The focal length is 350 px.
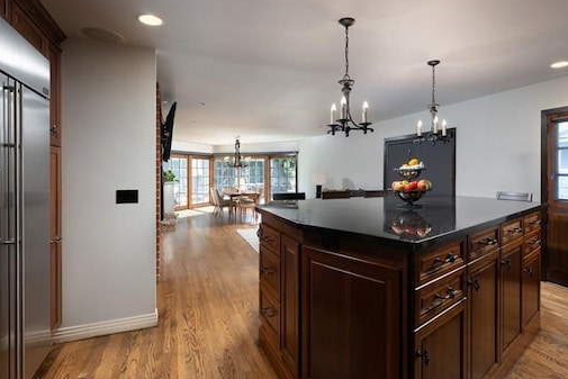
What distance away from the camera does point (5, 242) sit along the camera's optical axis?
5.29 ft

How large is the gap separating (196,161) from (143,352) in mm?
9861

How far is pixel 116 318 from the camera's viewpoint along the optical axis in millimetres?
2736

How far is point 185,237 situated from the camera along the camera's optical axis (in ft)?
22.4

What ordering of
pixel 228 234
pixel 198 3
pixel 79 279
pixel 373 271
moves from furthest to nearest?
pixel 228 234 > pixel 79 279 > pixel 198 3 > pixel 373 271

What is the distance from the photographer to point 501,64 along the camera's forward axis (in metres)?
3.42

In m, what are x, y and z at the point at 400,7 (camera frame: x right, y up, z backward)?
(0.76, 1.17, -2.26)

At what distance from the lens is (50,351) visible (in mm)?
2388

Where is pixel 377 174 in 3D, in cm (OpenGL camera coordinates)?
(195, 29, -717)

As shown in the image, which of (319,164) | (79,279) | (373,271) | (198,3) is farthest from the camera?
(319,164)

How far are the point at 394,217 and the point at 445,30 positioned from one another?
162 centimetres

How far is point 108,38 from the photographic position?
2661 mm

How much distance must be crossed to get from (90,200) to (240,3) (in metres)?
1.78

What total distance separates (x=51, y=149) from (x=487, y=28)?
3.24 meters

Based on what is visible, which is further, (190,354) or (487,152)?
(487,152)

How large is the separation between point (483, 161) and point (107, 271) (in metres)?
4.80

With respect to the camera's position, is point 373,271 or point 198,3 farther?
point 198,3

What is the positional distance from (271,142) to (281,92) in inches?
260

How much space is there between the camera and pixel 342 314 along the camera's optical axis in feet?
4.91

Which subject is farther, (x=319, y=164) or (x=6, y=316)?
(x=319, y=164)

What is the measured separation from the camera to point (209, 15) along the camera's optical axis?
2.39 m

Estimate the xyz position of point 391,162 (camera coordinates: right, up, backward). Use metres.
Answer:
(2.13, 0.52, -6.76)

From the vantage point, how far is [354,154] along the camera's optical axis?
797cm
